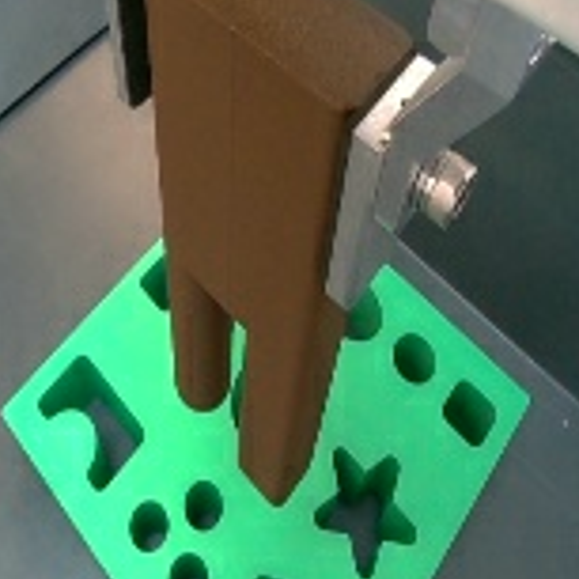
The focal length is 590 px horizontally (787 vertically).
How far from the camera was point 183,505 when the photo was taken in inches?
13.08

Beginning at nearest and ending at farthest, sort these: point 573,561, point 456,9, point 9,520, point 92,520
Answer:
point 456,9 < point 92,520 < point 9,520 < point 573,561

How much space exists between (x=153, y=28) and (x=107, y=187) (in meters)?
0.363

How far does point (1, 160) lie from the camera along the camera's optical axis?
1.574ft

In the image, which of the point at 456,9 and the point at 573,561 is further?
the point at 573,561

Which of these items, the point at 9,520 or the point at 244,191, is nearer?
the point at 244,191

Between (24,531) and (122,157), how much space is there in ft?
0.797

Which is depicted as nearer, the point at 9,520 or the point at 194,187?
the point at 194,187

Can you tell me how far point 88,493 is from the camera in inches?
12.94

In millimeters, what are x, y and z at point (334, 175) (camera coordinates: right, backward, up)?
(9, -119, 17)

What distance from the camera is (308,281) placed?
140mm

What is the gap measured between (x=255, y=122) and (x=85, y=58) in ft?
1.547

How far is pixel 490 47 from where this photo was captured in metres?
0.099

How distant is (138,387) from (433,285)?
0.771 ft

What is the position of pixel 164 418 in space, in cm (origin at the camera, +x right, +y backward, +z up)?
(-7.6, -35.2, -5.8)

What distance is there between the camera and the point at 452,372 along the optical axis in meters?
0.383

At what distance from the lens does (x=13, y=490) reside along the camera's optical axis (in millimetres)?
372

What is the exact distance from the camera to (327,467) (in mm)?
349

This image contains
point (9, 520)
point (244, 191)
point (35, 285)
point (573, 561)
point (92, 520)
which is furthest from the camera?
point (35, 285)

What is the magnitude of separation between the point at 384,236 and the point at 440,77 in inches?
1.17

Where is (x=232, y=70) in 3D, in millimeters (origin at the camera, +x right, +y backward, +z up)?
(-12, -123, 35)

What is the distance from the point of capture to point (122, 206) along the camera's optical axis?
47.2cm

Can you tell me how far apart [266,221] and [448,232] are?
0.338 metres
